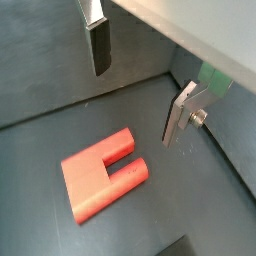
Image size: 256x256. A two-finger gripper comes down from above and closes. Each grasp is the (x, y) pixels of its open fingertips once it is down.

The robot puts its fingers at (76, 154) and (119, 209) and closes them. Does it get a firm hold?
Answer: Yes

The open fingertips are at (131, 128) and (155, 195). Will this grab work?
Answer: No

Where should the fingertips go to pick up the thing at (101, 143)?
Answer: [[91, 144], [111, 219]]

